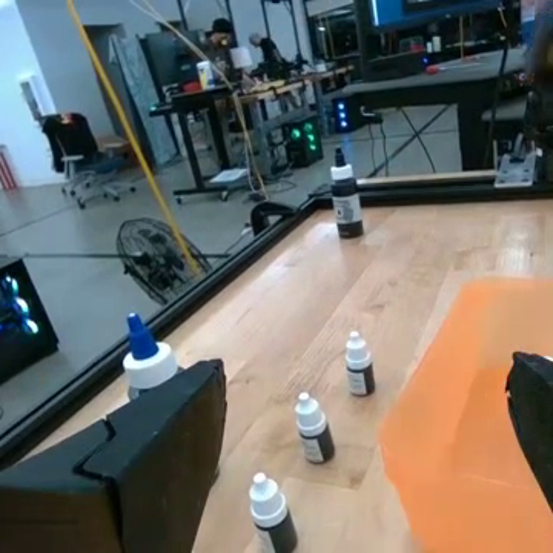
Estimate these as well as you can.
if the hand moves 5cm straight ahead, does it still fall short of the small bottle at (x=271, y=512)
Yes
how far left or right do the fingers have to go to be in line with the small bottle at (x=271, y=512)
3cm to the left or so.
